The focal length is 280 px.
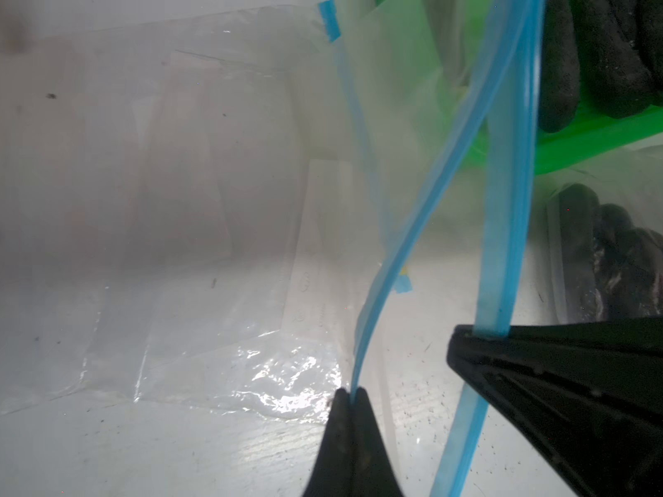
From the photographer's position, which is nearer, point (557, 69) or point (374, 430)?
point (374, 430)

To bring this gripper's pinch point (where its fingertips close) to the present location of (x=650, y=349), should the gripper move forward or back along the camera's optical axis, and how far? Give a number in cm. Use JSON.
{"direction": "back", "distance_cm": 1.7}

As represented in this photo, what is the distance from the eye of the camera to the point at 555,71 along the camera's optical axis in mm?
240

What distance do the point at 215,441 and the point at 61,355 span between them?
12.8 cm

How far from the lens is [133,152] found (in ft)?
0.777

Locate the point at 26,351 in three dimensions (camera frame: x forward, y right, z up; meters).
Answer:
(0.219, -0.222, -0.070)

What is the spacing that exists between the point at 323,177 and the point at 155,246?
146 millimetres

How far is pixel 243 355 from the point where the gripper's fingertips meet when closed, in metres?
0.157

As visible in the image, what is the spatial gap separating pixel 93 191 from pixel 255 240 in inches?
5.10

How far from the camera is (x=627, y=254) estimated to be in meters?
0.199

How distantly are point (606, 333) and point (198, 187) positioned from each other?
0.263 metres

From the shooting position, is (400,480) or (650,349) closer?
(650,349)

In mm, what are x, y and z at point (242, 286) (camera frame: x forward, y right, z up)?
(235, -72, -29)

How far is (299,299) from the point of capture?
237 millimetres

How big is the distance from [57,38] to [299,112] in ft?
0.663

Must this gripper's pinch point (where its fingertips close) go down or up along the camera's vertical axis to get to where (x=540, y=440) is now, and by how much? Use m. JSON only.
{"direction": "down", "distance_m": 0.018}

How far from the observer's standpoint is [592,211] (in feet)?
0.719

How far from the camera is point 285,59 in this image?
0.837 feet

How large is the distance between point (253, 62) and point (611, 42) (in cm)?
33.3

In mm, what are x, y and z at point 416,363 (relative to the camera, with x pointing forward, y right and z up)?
(241, 74, -94)

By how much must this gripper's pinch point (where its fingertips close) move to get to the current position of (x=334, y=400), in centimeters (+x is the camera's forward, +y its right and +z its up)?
(-0.7, -0.5, 0.4)

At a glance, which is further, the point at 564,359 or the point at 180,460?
the point at 180,460

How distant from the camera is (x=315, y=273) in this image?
0.788 ft

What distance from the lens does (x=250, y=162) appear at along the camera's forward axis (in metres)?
0.244

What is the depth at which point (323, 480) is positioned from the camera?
62mm
